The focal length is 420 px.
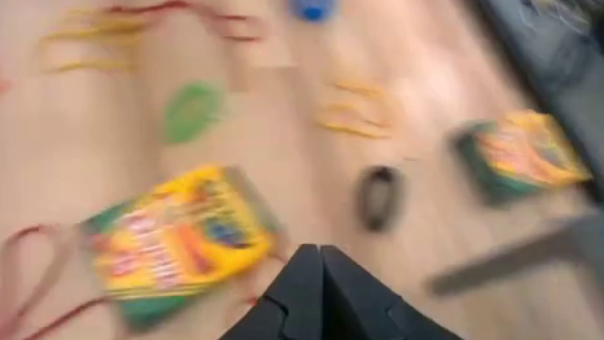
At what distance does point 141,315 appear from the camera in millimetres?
227

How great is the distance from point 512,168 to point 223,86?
0.26m

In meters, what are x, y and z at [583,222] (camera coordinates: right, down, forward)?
(0.137, 0.026, 0.206)

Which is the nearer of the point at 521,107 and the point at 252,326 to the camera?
the point at 252,326

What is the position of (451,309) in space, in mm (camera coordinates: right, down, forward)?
(113, 106, 315)

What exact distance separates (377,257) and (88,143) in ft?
0.75

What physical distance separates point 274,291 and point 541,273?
1.165 ft

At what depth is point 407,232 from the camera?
0.34m

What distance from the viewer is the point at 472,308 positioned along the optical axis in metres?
0.32

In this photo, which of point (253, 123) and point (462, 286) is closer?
point (462, 286)

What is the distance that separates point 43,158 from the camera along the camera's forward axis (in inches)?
11.03

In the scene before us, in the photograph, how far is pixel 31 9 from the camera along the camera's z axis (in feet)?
1.10

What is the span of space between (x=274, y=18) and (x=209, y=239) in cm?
24.5

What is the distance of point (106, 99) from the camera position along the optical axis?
0.32 meters

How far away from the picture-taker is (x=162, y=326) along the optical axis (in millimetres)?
252

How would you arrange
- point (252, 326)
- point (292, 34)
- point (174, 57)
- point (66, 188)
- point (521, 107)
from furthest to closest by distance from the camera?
1. point (521, 107)
2. point (292, 34)
3. point (174, 57)
4. point (66, 188)
5. point (252, 326)

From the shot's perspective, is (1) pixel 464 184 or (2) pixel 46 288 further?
(1) pixel 464 184

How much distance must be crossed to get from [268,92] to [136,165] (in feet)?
0.42

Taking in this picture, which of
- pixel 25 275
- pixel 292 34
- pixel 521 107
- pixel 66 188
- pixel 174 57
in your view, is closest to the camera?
pixel 25 275

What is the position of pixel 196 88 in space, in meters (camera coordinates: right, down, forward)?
(-0.086, -0.066, 0.342)

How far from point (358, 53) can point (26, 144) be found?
0.979ft

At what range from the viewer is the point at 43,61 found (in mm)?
316

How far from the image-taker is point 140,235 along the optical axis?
248mm
